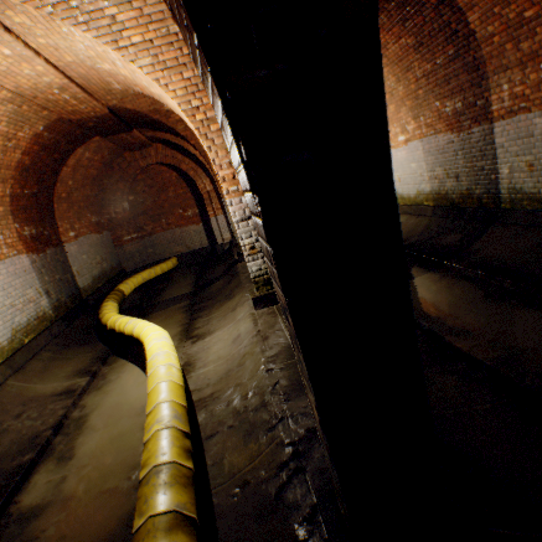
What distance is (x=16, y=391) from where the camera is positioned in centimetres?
628

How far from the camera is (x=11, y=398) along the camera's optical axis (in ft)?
19.9

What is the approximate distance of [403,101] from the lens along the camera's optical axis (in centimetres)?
994

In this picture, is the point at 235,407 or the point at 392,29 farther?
the point at 392,29

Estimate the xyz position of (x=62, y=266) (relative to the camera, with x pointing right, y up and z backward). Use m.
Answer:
(-5.49, 0.10, -10.44)

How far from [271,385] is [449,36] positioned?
6969 mm

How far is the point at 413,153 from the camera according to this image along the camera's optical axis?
10431 mm

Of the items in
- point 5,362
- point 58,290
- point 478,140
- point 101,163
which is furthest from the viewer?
point 101,163

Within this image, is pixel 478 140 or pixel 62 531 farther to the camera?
pixel 478 140

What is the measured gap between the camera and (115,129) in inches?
420

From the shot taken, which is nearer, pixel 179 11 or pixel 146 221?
pixel 179 11

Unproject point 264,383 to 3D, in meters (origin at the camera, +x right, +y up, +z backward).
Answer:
(-0.07, -1.18, -4.05)

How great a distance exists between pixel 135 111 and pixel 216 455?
818 centimetres

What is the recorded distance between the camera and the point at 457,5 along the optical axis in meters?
6.57

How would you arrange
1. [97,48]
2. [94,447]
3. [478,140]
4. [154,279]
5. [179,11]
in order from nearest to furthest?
[179,11] < [94,447] < [97,48] < [478,140] < [154,279]

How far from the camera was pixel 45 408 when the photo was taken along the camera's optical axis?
578 cm

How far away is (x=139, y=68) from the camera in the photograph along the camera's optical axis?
5.17m

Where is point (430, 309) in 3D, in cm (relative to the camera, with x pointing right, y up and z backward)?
(236, -58, -585)

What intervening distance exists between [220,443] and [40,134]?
8.00 m

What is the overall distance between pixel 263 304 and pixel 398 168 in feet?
23.4

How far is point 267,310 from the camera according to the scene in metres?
6.34

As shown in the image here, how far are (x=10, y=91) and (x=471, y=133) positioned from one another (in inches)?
324

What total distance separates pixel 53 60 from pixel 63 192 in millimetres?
6226
